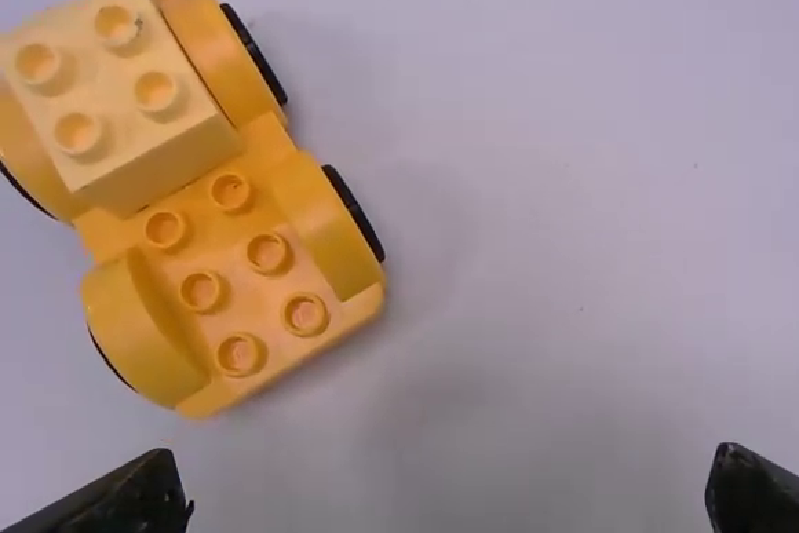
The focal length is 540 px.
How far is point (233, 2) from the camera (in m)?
0.150
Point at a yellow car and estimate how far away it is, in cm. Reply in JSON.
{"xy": [291, 267], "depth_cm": 11.7}
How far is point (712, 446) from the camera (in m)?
0.136
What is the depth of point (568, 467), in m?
0.133
